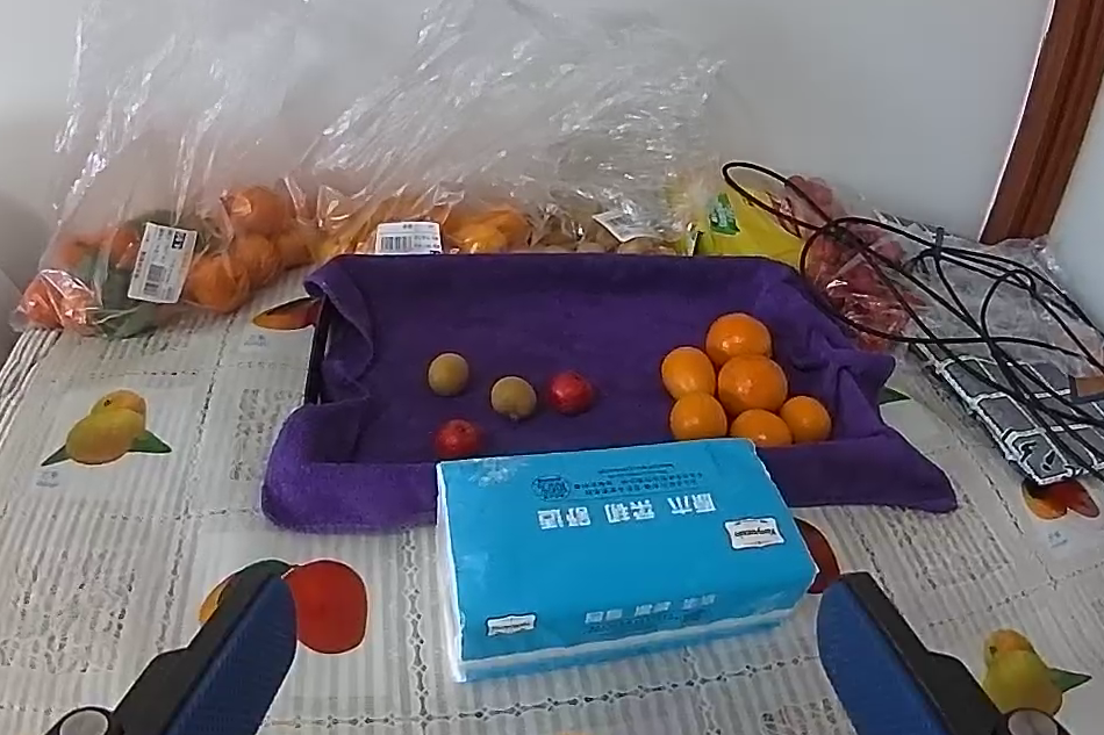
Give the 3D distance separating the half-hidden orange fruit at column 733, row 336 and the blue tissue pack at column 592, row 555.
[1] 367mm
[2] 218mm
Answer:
2
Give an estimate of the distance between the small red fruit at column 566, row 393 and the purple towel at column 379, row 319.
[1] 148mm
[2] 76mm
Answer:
1
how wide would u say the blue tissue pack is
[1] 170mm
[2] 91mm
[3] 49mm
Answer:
2
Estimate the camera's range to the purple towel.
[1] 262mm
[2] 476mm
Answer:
2
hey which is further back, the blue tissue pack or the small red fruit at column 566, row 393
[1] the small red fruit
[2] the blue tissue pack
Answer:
1
